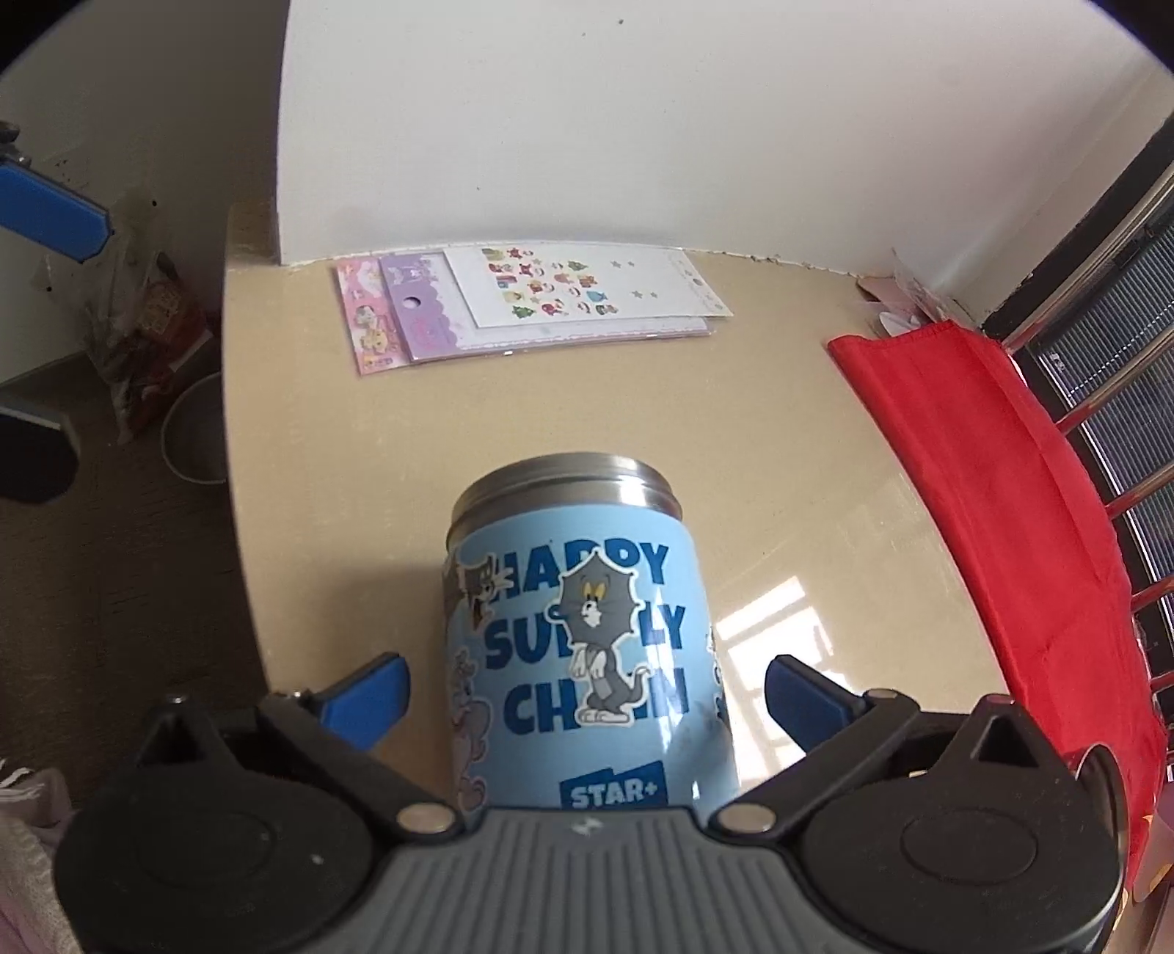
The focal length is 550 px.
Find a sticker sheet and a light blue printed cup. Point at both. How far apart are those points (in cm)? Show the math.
Sticker sheet: pixel (532, 282), depth ≈ 29.8 cm
Light blue printed cup: pixel (585, 680), depth ≈ 12.2 cm
Gap across the image ≈ 18.4 cm
Depth gap = 29.8 - 12.2 = 17.6 cm
Distance = √(gap across the image² + depth gap²) = √(18.4² + 17.6²) = 25.5 cm
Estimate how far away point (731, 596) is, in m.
0.250
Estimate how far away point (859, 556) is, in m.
0.296
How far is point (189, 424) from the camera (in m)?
0.749
